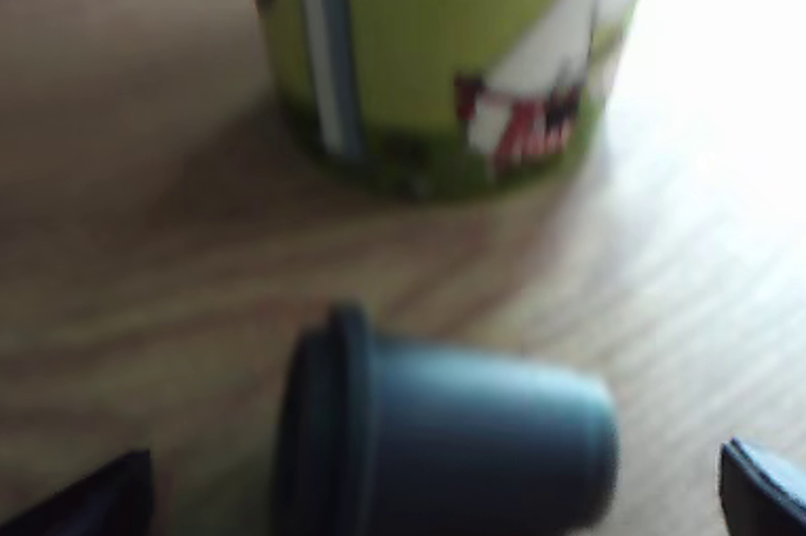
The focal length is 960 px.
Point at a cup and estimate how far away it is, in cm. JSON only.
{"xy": [420, 450], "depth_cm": 11.7}
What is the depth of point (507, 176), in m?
0.18
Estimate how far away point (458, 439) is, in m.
0.12
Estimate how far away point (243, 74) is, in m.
0.22
